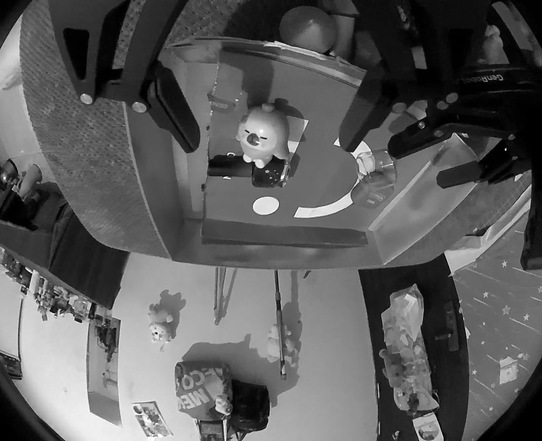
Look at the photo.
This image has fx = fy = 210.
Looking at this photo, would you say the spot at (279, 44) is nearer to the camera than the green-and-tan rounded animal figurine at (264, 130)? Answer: Yep
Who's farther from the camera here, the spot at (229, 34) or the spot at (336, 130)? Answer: The spot at (336, 130)
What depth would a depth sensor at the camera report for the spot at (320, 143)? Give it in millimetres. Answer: 196 mm
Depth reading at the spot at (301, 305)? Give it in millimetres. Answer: 1304 mm
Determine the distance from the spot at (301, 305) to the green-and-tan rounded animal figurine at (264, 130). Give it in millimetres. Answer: 1395 mm
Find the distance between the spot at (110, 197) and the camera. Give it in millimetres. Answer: 234 mm
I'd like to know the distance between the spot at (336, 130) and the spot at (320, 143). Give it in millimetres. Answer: 21 mm
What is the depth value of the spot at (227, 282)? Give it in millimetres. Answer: 1337 mm
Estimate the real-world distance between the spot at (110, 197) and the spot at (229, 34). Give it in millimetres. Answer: 261 mm
